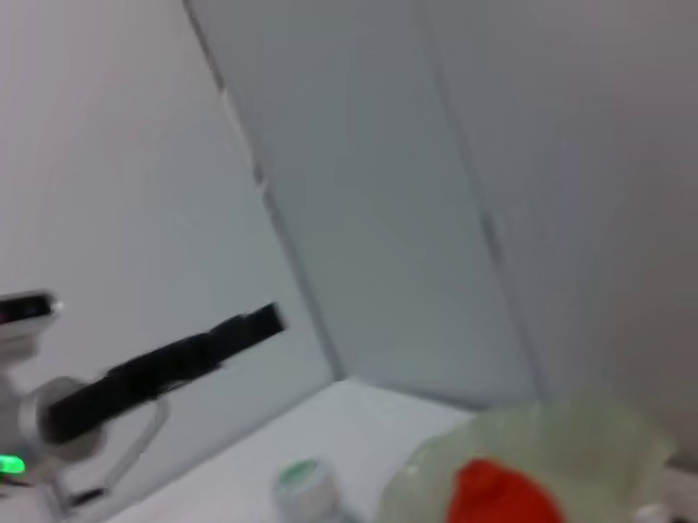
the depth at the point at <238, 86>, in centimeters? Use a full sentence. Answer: The point at <238, 86> lies at roughly 82.1 centimeters from the camera.
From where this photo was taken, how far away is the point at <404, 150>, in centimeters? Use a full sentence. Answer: The point at <404, 150> has a depth from the camera of 62.5 centimeters.
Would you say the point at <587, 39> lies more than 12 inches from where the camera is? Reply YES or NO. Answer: YES
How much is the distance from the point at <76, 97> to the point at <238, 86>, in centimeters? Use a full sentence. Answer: The straight-line distance between the point at <76, 97> and the point at <238, 86> is 19.1 centimeters.
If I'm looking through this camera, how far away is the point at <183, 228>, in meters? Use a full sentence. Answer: From where the picture was taken, the point at <183, 228> is about 0.862 meters away.
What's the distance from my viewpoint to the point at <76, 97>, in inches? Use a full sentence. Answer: In this image, the depth of the point at <76, 97> is roughly 31.4 inches.
